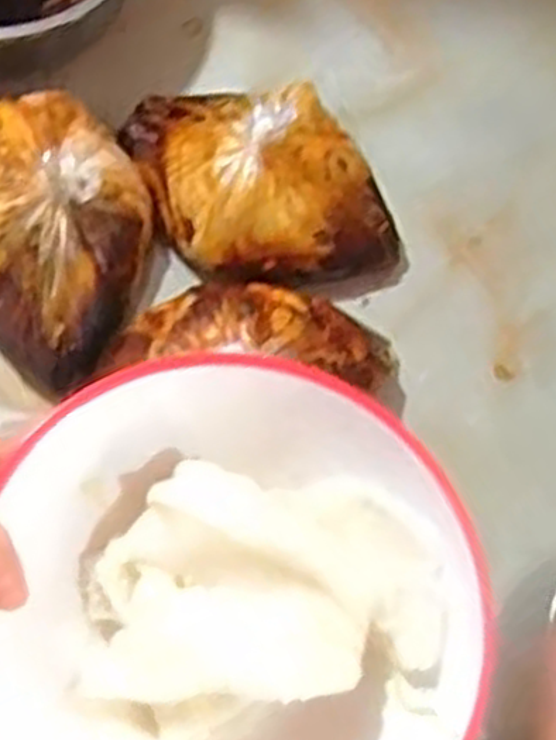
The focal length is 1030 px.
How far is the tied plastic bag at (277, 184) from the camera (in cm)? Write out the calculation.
Edges: (120, 129), (402, 259)
Actual span ≈ 18.5 cm
Apparent span = sqrt((402 - 120)^2 + (259 - 129)^2) = 311 px
Depth = focal length * actual span / apparent span = 1030 * 18.5 / 311 = 61.3 cm
